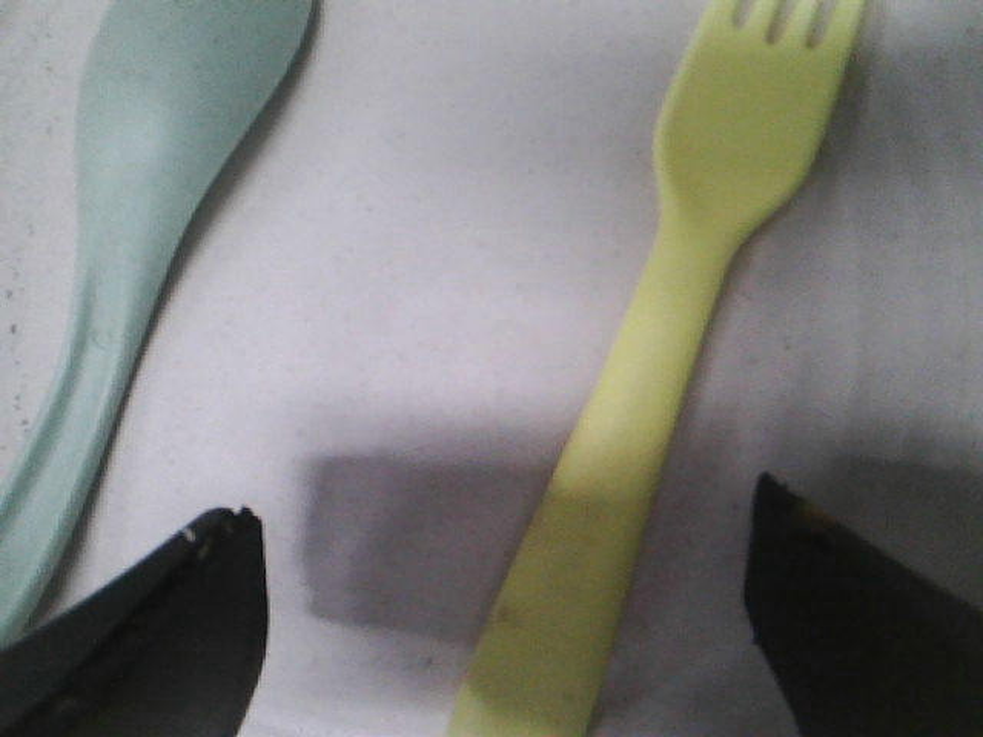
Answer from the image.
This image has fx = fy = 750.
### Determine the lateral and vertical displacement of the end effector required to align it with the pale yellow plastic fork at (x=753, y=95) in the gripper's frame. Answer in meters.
Right: 0.040 meters; up: 0.066 meters.

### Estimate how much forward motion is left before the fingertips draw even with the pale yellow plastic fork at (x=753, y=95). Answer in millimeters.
About 32 millimeters.

